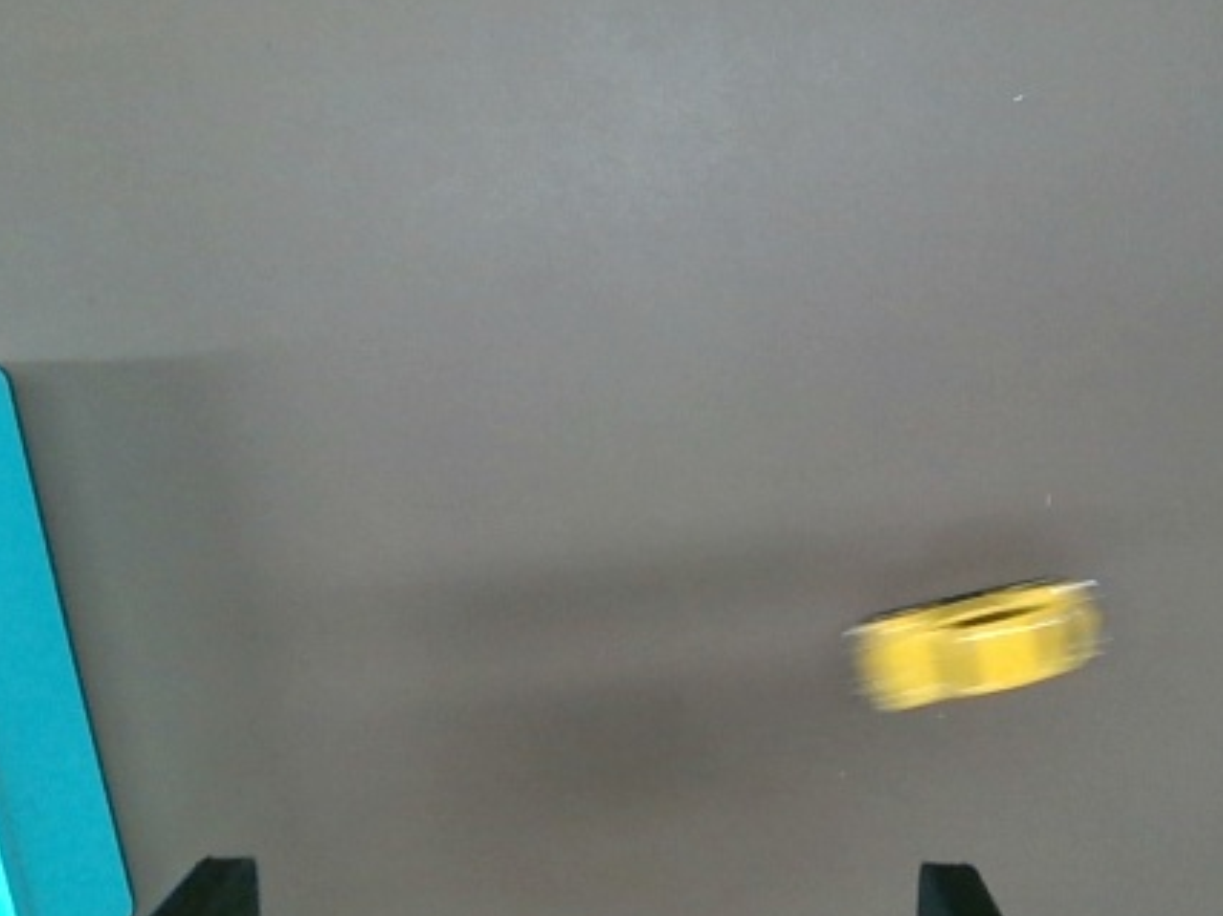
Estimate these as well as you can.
[request] What is the position of the yellow beetle car in m, measured from the camera along the axes x right, y down, z forward?
[reply] (0.161, 0.082, 0.518)
